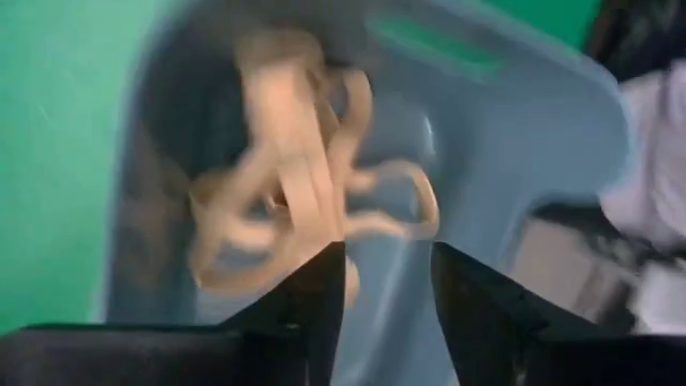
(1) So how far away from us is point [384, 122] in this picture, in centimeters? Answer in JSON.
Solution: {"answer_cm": 22.6}
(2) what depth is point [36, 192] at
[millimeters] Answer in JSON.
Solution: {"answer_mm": 174}
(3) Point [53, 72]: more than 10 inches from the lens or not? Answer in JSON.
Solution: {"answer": false}
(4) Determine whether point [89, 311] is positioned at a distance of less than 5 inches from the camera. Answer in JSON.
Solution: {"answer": false}
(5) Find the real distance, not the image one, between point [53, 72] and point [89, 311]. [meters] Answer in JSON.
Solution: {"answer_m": 0.133}
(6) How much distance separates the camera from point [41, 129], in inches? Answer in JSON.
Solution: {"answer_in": 6.5}
